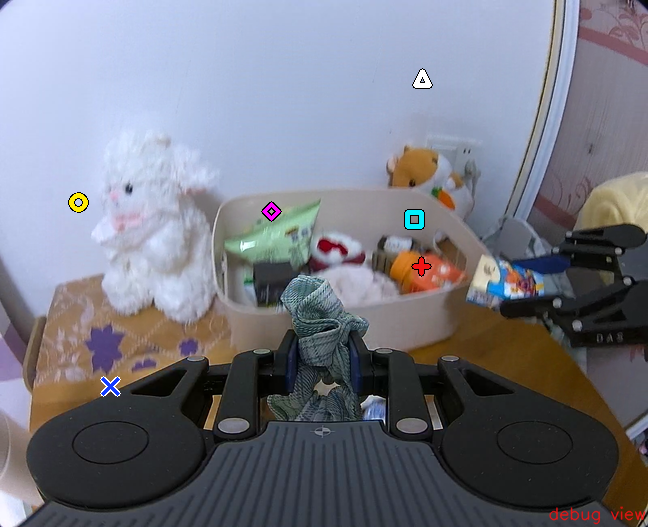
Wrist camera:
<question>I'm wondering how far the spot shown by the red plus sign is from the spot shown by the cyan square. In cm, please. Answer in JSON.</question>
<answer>{"estimate_cm": 14.7}</answer>
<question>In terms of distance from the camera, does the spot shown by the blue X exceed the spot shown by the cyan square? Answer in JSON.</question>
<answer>{"estimate": false}</answer>
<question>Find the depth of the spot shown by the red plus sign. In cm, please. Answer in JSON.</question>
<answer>{"estimate_cm": 32.5}</answer>
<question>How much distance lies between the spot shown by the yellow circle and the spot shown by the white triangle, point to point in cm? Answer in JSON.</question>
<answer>{"estimate_cm": 60.4}</answer>
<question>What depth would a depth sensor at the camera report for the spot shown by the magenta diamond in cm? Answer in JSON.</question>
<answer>{"estimate_cm": 39.2}</answer>
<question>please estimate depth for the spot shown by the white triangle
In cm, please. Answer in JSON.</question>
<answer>{"estimate_cm": 43.4}</answer>
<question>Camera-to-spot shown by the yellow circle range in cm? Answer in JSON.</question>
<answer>{"estimate_cm": 34.4}</answer>
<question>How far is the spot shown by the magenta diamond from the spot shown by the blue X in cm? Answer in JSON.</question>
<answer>{"estimate_cm": 30.4}</answer>
